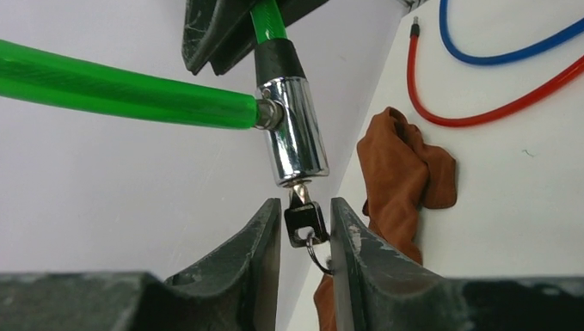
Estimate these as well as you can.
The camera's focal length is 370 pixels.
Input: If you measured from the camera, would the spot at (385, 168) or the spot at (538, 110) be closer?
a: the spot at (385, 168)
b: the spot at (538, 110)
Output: b: the spot at (538, 110)
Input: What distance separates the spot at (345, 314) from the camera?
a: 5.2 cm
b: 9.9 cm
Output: b: 9.9 cm
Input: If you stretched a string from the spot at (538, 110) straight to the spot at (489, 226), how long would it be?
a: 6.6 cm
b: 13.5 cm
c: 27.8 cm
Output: b: 13.5 cm
